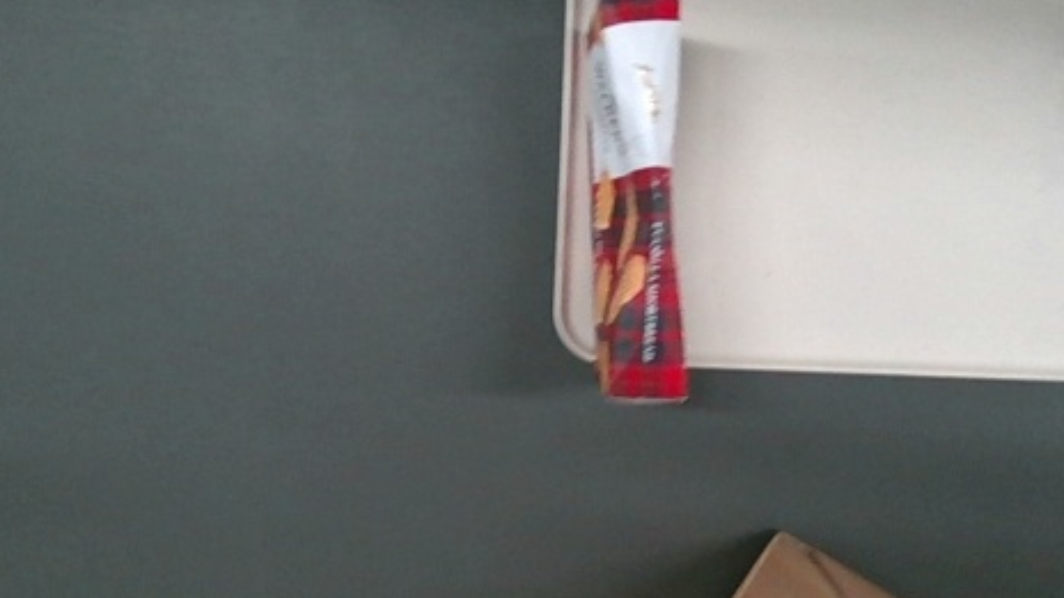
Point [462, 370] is 0 inches above the table.
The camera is 22 inches above the table.
